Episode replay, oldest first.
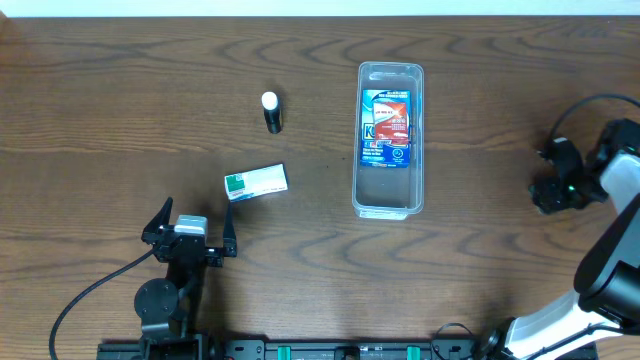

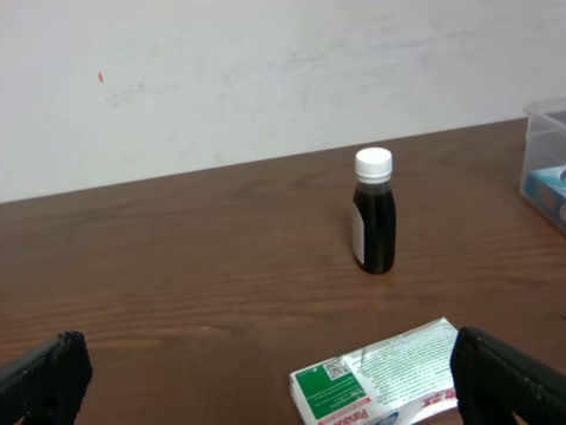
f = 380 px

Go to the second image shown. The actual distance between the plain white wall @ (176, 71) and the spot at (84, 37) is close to 12.7 centimetres.
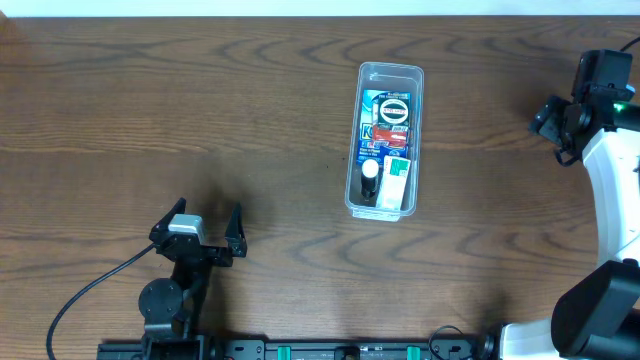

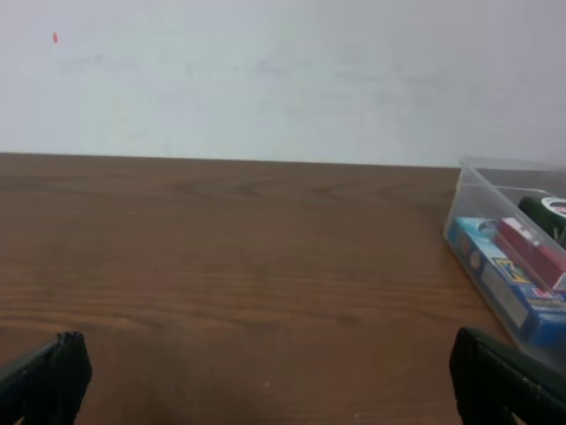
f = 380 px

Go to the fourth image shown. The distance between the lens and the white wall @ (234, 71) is 55.6 centimetres.
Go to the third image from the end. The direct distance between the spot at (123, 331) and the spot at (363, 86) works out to 45.8 centimetres.
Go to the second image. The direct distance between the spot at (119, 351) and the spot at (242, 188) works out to 28.5 centimetres.
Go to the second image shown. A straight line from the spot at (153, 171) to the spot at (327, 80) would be 30.3 centimetres long.
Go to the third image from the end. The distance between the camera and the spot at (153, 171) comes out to 60.8 centimetres.
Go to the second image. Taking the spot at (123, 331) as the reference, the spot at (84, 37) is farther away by 16.1 centimetres.
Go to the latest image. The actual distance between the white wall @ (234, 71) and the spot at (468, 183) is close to 34.9 centimetres.
